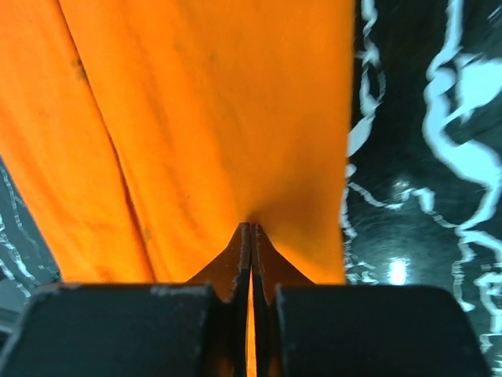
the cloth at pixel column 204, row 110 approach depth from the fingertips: 3.0 centimeters
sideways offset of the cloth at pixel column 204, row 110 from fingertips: 1.9 centimeters left
